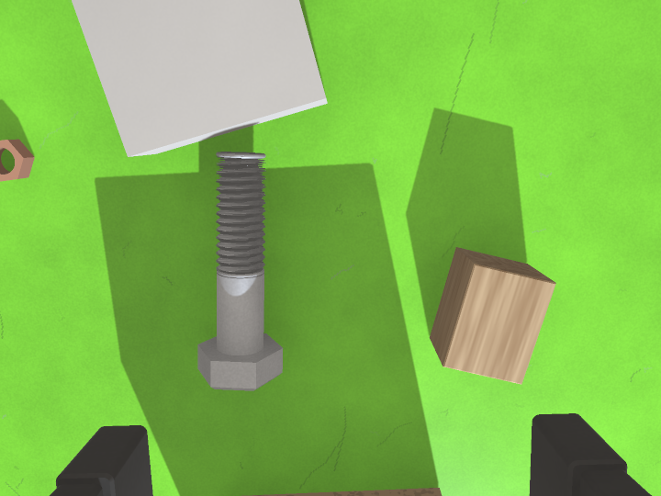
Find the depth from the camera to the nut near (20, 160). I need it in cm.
Approximately 17.1 centimeters.
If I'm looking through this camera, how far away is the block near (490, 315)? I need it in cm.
16.2 centimeters or so.
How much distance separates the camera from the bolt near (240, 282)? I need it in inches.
The bolt near (240, 282) sits about 6.5 inches away.
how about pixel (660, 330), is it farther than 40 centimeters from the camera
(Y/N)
N.
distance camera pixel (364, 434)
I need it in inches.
Around 7.8 inches.
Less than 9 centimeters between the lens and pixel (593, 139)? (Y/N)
N.
